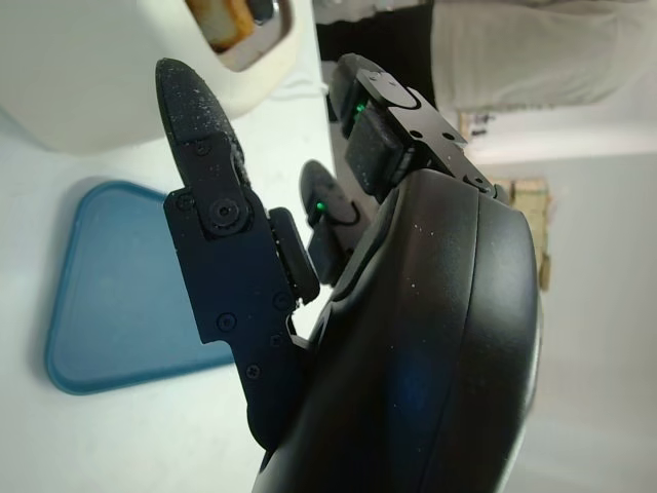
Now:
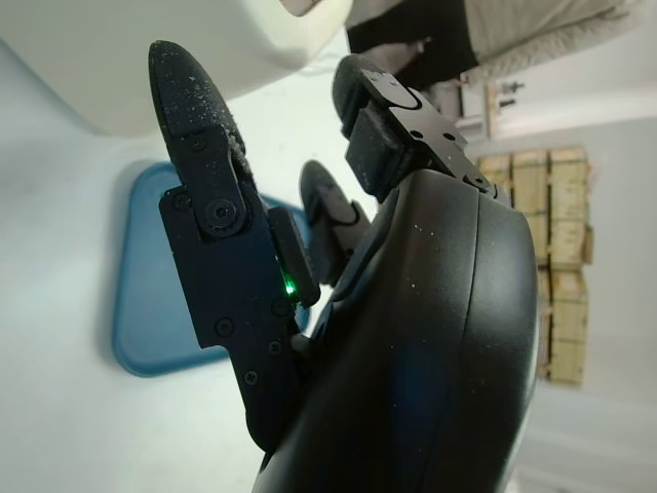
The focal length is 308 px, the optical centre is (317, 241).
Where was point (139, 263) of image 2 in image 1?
[79, 279]
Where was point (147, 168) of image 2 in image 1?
[97, 185]
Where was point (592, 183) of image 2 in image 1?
[552, 213]
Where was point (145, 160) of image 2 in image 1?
[96, 177]
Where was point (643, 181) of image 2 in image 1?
[598, 215]
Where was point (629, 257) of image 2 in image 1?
[583, 285]
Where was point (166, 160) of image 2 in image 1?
[121, 177]
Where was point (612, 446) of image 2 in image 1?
[562, 466]
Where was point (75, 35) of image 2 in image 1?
[25, 62]
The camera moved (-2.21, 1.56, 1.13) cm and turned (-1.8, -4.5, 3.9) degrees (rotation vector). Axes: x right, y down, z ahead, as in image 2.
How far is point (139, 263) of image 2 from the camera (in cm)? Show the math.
Match in image 1: (79, 279)
Lens distortion: small
Without the rotation = (79, 279) rotated by (1.8, 4.5, -3.9) degrees = (119, 282)
Parallax in x = 119 − 139 = -20 px
Pixels from centre = 119 − 317 = -198 px
Depth = (focal length × move right − pixels from centre × move ahead) ÷ parallax = (308 × (-2.21) − (-198) × 1.13) ÷ (-20) = (-680.68 − (-223.74)) ÷ (-20) = -456.94 ÷ (-20) = 22.8 cm
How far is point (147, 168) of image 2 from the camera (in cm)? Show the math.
Match in image 1: (97, 185)
Lens distortion: small
Without the rotation = (97, 185) rotated by (1.8, 4.5, -3.9) degrees = (127, 192)
Parallax in y = 192 − 168 = 24 px
Pixels from centre = 192 − 241 = -49 px
Depth = (focal length × move down − pixels from centre × move ahead) ÷ parallax = (308 × 1.56 − (-49) × 1.13) ÷ 24 = (480.48 − (-55.37)) ÷ 24 = 535.85 ÷ 24 = 22.3 cm
